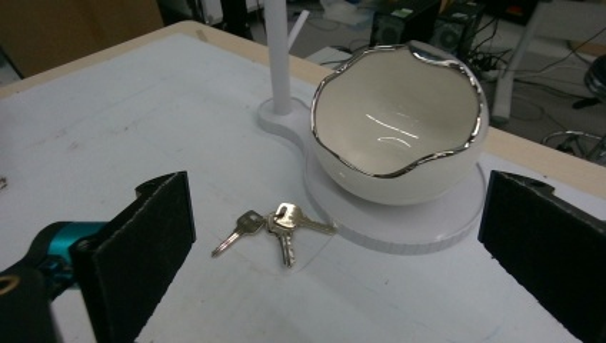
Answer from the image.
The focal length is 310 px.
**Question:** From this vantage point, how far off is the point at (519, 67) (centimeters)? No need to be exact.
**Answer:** 173

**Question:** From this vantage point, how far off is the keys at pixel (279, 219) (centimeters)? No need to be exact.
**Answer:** 26

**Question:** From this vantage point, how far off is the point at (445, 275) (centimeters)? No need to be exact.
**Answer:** 24

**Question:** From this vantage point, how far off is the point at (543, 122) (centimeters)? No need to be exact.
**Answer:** 140

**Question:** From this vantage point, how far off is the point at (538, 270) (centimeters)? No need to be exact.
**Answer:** 8

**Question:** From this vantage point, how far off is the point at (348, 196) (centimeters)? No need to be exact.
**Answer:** 27

